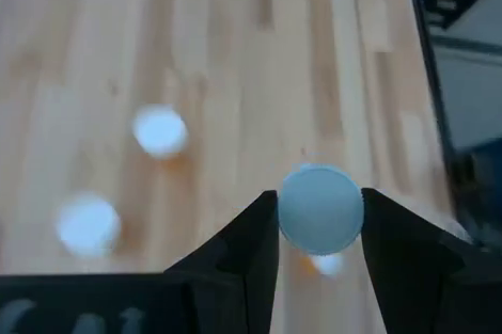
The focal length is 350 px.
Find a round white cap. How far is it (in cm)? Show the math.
Pixel: (319, 194)
Edge pixels: (320, 165), (320, 254)
Size in the image = 254 - 165 = 89 px
Real size: about 2.5 cm
Depth = focal length * real size / size in the image = 350 * 2.5 / 89 = 9.8 cm
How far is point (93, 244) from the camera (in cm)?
28.0
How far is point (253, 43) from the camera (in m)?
0.462
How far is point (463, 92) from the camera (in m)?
1.679
